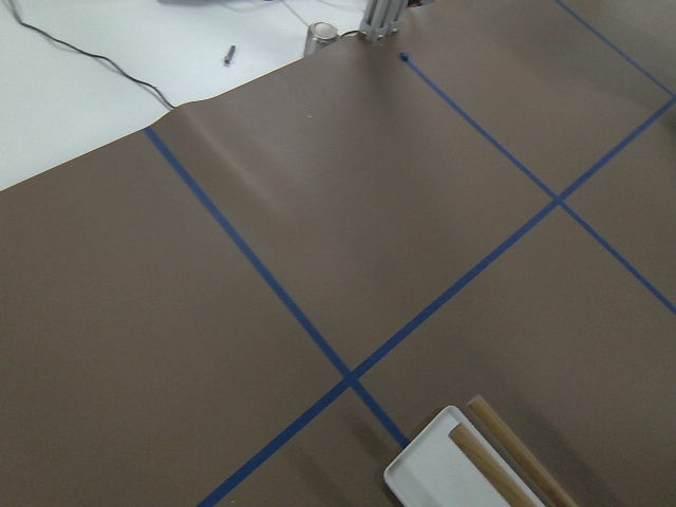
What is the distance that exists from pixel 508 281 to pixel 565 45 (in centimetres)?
52.1

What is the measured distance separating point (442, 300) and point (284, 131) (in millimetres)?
302

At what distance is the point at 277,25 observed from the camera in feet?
2.96

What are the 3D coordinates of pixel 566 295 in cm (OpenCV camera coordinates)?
(28.8, 4.9, 62.1)

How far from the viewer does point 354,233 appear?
60.2 cm

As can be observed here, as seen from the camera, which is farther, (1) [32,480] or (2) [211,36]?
(2) [211,36]

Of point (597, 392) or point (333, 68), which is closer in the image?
point (597, 392)

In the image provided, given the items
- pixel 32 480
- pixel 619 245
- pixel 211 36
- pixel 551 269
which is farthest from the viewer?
pixel 211 36

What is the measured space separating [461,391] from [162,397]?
30.9 centimetres

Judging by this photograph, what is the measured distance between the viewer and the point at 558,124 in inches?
30.39

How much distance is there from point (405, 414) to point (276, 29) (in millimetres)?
720

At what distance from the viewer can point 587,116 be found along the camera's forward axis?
0.79 meters

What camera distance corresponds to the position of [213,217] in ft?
1.88

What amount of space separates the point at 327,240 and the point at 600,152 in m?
0.47

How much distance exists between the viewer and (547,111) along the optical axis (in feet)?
2.56

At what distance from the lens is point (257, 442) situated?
47.0 cm

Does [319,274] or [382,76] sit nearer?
[319,274]

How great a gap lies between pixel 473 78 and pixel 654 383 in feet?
1.66

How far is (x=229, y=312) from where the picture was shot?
52.4 cm

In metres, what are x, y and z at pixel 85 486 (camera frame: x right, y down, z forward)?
(-0.220, 0.200, 0.425)

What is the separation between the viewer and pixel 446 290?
0.59 meters

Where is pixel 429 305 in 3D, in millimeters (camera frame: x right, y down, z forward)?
(106, 58, 576)

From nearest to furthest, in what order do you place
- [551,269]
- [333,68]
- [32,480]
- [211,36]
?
[32,480] → [551,269] → [333,68] → [211,36]
